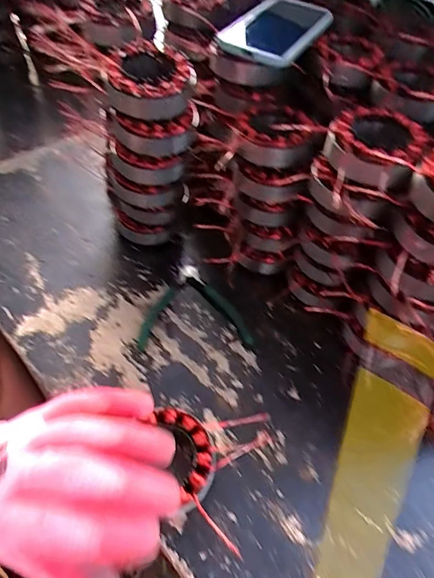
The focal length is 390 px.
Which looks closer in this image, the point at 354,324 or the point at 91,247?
the point at 354,324

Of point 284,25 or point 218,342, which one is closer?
point 218,342

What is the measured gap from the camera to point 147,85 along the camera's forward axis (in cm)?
36.6

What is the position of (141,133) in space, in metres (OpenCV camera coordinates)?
(-0.078, -0.160, 0.396)

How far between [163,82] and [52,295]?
28.1 cm

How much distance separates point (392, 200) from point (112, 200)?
1.344 ft

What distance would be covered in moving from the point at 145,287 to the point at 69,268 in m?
0.10

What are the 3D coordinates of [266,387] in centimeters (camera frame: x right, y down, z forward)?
(5.6, 11.1, 43.3)

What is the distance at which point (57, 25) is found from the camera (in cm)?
45.8

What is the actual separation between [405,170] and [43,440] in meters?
0.34

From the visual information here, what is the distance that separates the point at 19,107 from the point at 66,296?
478 millimetres

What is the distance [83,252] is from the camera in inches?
21.18

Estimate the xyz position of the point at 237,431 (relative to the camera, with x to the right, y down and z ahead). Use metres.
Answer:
(0.021, 0.147, 0.398)

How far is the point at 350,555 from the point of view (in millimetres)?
341

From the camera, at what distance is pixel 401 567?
0.34m

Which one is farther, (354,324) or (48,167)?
(48,167)

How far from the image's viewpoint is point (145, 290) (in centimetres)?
49.8

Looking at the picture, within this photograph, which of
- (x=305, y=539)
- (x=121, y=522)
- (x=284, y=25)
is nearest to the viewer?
(x=121, y=522)

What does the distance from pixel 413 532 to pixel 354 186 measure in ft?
1.05

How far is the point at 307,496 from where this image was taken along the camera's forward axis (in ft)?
1.20

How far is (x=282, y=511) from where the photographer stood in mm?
355

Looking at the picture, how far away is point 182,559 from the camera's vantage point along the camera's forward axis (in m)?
0.33

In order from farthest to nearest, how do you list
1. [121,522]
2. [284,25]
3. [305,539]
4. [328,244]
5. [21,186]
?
[21,186] > [284,25] > [328,244] > [305,539] > [121,522]
